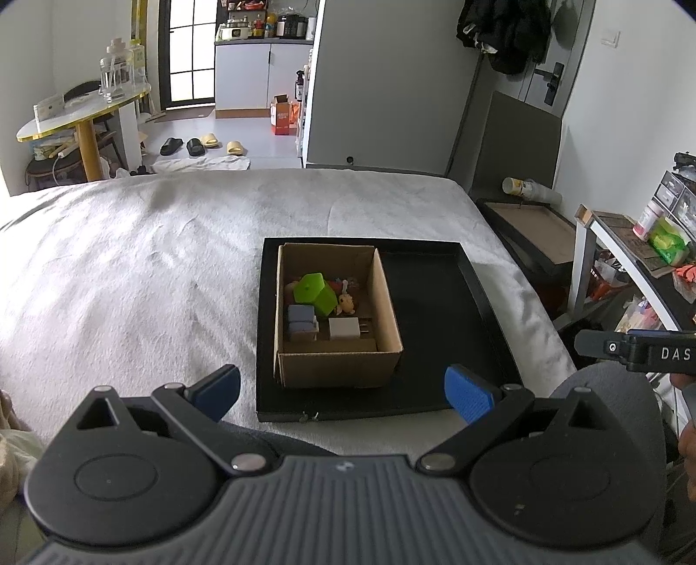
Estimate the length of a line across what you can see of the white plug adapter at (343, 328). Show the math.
Actual size: about 4.5 cm
Opposite edges: (329, 329), (358, 327)
Size in pixels = sqrt((358 - 329)^2 + (329 - 327)^2) = 29 px
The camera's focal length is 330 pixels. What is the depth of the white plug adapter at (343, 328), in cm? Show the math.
Distance from the camera = focal length * actual size / size in pixels = 330 * 4.5 / 29 = 51.2 cm
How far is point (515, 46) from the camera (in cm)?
97.8
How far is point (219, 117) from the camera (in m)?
2.472
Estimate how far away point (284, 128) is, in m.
2.216
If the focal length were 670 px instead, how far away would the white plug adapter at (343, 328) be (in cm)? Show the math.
Distance from the camera = focal length * actual size / size in pixels = 670 * 4.5 / 29 = 104.0 cm
